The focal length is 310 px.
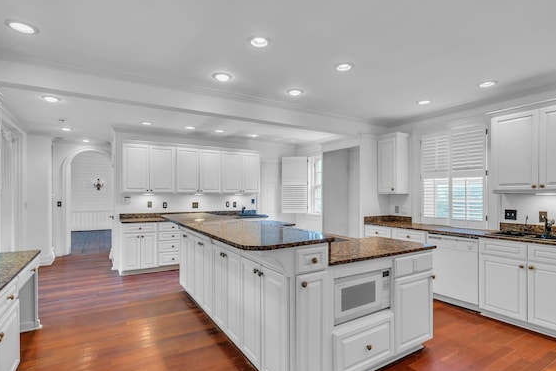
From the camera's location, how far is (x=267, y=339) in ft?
6.90

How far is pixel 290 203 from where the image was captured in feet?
23.3

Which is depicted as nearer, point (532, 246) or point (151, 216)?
point (532, 246)

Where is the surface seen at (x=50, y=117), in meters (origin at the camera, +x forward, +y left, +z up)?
(4.64, 3.36, 1.00)

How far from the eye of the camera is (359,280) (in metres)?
2.20

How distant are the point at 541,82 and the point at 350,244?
273 centimetres

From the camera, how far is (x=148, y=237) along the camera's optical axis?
539 cm

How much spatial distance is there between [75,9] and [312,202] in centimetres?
571

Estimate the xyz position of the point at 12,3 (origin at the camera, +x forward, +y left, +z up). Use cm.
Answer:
(197, 165, 113)

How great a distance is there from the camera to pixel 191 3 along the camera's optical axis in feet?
6.45

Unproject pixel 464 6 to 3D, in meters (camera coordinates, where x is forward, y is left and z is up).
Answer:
(1.95, -1.18, 1.13)

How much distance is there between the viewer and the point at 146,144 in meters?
5.58

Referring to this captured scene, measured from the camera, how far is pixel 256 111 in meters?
3.85

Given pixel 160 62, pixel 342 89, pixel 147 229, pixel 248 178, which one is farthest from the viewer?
pixel 248 178

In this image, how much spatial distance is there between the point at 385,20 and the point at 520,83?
2157mm

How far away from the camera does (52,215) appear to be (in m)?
6.38

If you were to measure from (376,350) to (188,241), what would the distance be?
247 cm

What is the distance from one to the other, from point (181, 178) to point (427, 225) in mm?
4334

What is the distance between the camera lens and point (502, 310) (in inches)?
126

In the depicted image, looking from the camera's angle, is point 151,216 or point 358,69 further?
point 151,216

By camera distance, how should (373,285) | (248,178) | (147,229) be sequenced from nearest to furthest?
(373,285) → (147,229) → (248,178)

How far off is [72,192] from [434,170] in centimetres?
1129

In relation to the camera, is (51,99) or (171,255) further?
(171,255)
